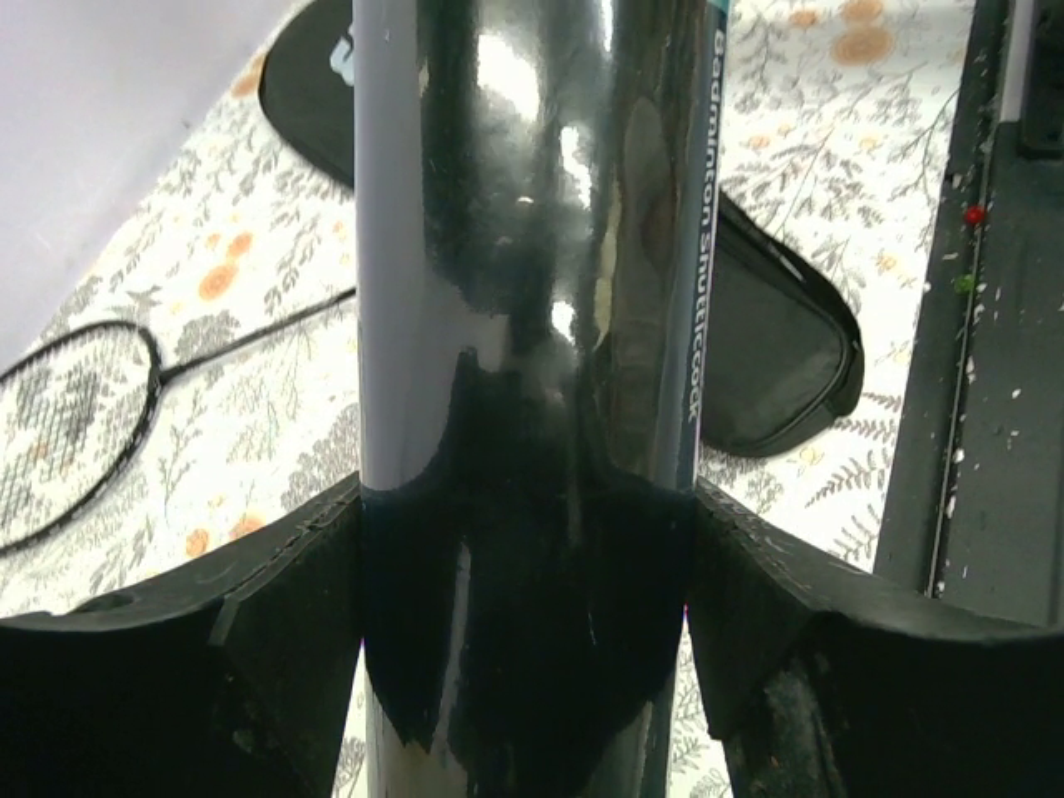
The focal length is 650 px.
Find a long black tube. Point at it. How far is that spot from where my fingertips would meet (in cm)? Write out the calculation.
Where the fingertips would meet: at (526, 489), depth ≈ 14.9 cm
Long black tube: at (537, 133), depth ≈ 9.1 cm
Forward = object depth - fingertip depth = 9.1 - 14.9 = -5.8 cm
Right of the fingertips ≈ 0.2 cm
Down from the fingertips ≈ -5.8 cm
Distance = sqrt(forward^2 + right^2 + down^2) = sqrt((-5.8)^2 + 0.2^2 + (-5.8)^2) = 8.2 cm
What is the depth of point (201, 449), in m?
0.461
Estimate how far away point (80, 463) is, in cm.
49.3
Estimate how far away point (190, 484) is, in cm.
44.8
